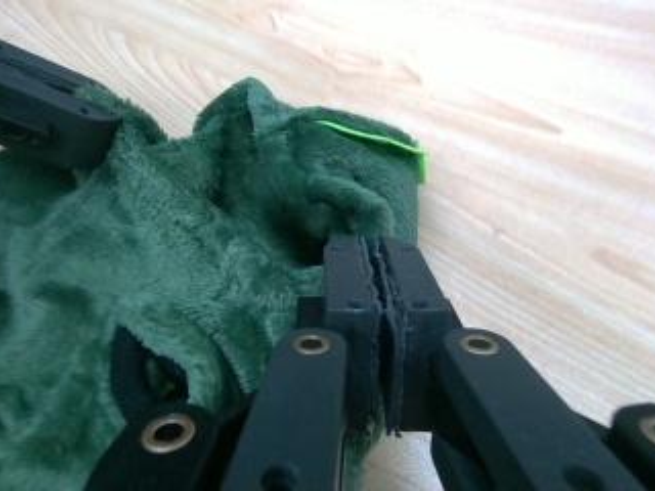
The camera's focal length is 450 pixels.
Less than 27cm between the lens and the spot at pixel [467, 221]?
yes
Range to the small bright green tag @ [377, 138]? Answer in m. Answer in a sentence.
The distance from the camera to the small bright green tag @ [377, 138] is 0.161m.
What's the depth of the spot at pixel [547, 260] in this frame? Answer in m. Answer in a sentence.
The spot at pixel [547, 260] appears at a camera distance of 0.166m.
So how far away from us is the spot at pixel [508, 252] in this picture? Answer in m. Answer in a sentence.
The z-distance from the camera to the spot at pixel [508, 252] is 0.170m.
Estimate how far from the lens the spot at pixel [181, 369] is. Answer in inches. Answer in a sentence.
The spot at pixel [181, 369] has a depth from the camera of 4.6in.
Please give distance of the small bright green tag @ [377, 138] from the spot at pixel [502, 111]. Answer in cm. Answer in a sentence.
The real-world distance between the small bright green tag @ [377, 138] and the spot at pixel [502, 111] is approximately 8.4cm.
